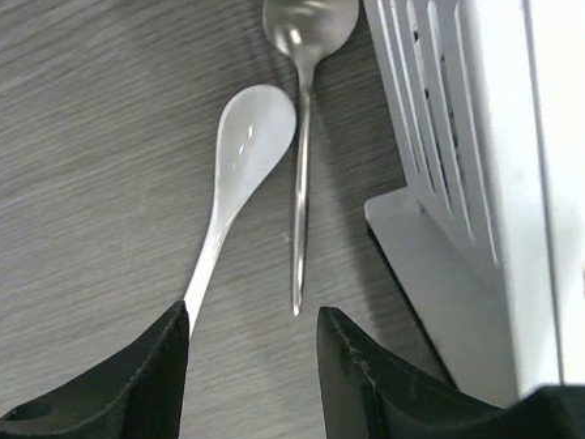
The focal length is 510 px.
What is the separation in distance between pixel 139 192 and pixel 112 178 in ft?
0.035

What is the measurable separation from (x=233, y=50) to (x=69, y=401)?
0.128 m

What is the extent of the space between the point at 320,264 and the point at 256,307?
3.3 cm

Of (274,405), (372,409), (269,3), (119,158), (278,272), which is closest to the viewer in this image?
(372,409)

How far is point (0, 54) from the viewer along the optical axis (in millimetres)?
166

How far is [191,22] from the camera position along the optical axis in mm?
168

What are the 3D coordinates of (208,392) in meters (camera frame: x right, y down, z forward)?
(-0.038, 0.079, 0.228)

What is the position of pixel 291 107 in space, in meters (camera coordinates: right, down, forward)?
(0.000, -0.036, 0.170)

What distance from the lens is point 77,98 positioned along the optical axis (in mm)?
173

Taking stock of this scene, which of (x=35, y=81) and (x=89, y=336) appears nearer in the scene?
(x=35, y=81)

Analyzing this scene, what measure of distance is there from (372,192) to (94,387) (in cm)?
13.5

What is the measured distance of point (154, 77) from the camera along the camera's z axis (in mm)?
173

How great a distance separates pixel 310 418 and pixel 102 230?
130 millimetres

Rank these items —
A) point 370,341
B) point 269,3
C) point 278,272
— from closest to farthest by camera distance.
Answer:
point 370,341 → point 269,3 → point 278,272

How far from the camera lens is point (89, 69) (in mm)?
170

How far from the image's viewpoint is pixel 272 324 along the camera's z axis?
216mm

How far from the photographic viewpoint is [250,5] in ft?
0.549

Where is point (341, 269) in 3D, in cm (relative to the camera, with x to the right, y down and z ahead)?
(2.0, 2.1, 20.8)

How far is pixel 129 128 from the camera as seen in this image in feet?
0.587

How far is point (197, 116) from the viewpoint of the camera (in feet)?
0.589

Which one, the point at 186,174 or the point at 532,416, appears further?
the point at 186,174

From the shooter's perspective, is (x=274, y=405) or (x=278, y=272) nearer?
(x=278, y=272)

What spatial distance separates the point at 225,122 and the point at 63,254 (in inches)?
3.32
